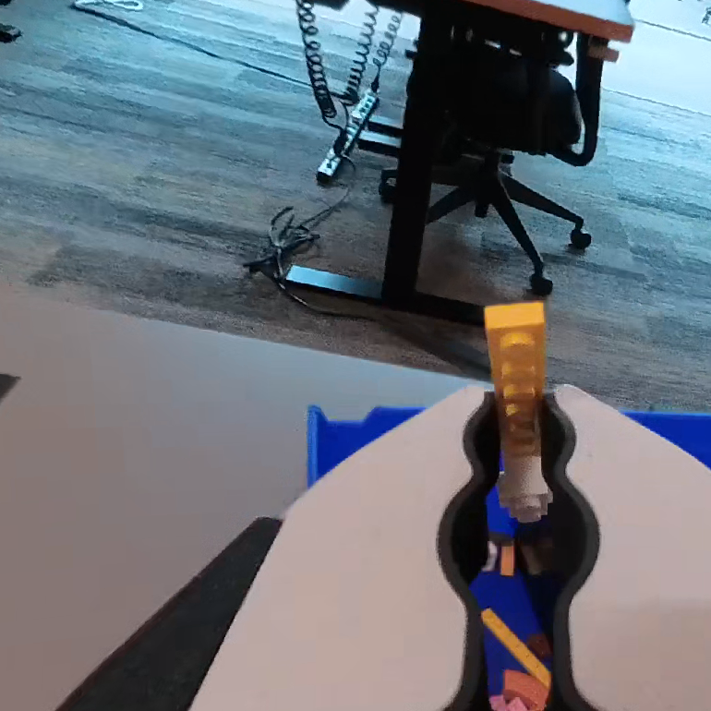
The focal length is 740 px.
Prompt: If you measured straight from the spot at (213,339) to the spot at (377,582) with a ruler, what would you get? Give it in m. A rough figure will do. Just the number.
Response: 0.6

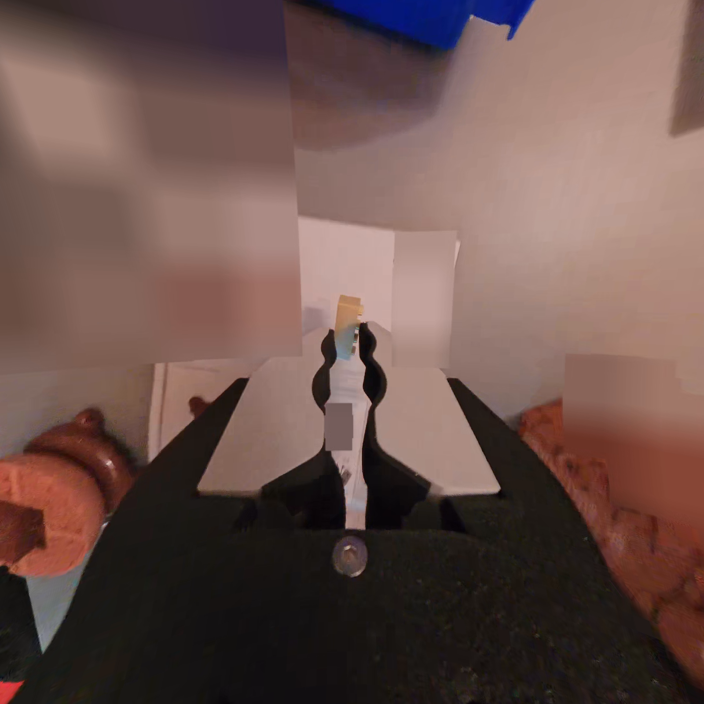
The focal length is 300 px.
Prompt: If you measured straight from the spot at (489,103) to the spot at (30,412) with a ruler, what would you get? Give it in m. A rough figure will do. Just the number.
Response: 0.3

